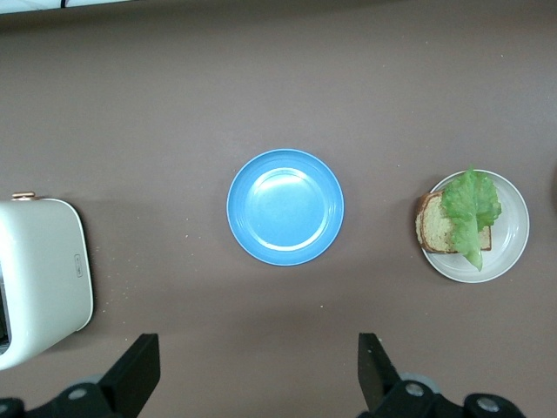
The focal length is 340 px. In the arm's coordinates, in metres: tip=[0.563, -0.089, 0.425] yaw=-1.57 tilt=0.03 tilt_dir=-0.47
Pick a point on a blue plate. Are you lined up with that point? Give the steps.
Blue plate: at (285, 205)
Spot straight below the gripper: (272, 232)
Error right in the picture ≈ 0.022 m
Error up in the picture ≈ 0.048 m
Picture right, in the arm's axes = (cos(yaw), sin(yaw)) = (cos(-1.57), sin(-1.57)) = (0.001, -1.000)
Picture up, in the arm's axes = (-sin(yaw), cos(yaw)) = (1.000, 0.001)
Move = error right × picture right + error up × picture up = 0.022 × (0.001, -1.000) + 0.048 × (1.000, 0.001) = (0.048, -0.022) m
New position = tip + move = (0.563, -0.089) + (0.048, -0.022) = (0.611, -0.111) m
Length of the move = √(0.048² + (-0.022)²) = 0.053 m
Lined up (within 0.02 m)? 0.053 ≥ 0.02, so no
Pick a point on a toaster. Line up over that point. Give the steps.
Toaster: at (45, 274)
Spot straight below the gripper: (272, 232)
Error right in the picture ≈ -0.318 m
Error up in the picture ≈ -0.039 m
Picture right, in the arm's axes = (cos(yaw), sin(yaw)) = (cos(-1.57), sin(-1.57)) = (0.001, -1.000)
Picture up, in the arm's axes = (-sin(yaw), cos(yaw)) = (1.000, 0.001)
Move = error right × picture right + error up × picture up = -0.318 × (0.001, -1.000) + (-0.039) × (1.000, 0.001) = (-0.039, 0.318) m
New position = tip + move = (0.563, -0.089) + (-0.039, 0.318) = (0.524, 0.229) m
Length of the move = √((-0.039)² + 0.318²) = 0.320 m
Lined up before moving (within 0.02 m)? 0.320 ≥ 0.02, so no
